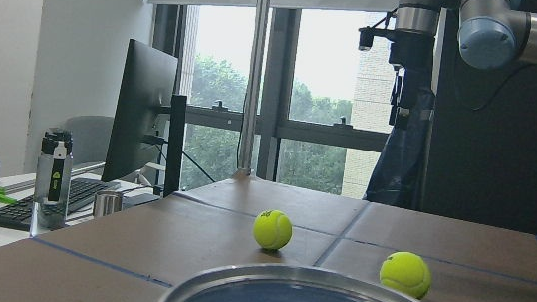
Prompt: Looking at the Wilson ball @ x=273, y=226, how wide is it?
Response: 6.3 centimetres.

